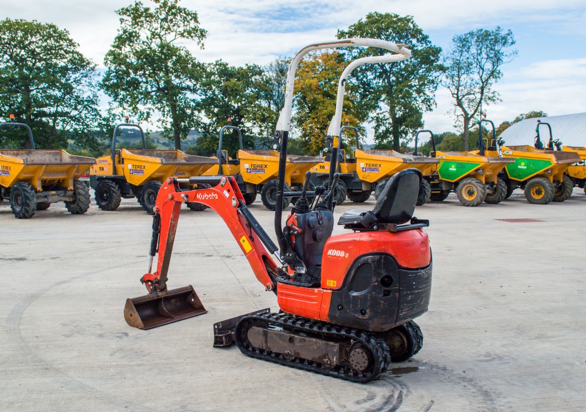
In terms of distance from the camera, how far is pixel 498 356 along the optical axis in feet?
14.1

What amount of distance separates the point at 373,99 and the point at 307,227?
34662 millimetres

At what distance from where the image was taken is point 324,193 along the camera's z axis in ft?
14.9

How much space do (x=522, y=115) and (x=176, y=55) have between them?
154 feet

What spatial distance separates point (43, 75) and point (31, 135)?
21533 mm

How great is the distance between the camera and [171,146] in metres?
41.6

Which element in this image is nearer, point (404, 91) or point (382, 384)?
point (382, 384)

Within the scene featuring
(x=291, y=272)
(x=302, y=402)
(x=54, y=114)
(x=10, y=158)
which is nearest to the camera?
(x=302, y=402)

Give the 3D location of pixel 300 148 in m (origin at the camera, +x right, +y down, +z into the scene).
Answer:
(0.53, -4.27, 38.94)

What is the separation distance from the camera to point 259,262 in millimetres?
4656

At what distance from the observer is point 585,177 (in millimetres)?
20172

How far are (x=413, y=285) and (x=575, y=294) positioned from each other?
3.53 metres

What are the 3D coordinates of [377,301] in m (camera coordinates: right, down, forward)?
(0.58, 0.66, 3.64)

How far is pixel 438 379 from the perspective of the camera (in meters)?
3.88

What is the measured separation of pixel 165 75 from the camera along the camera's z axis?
3506 cm

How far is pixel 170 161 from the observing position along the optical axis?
15.4 meters

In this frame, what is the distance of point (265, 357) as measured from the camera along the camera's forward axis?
13.9 feet

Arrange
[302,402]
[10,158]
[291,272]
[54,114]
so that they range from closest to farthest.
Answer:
1. [302,402]
2. [291,272]
3. [10,158]
4. [54,114]

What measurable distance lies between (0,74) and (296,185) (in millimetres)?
24697

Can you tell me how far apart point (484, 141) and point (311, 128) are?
60.8 ft

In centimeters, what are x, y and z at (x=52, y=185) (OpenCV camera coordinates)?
(-672, -56, 1475)

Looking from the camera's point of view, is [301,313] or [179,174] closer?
[301,313]
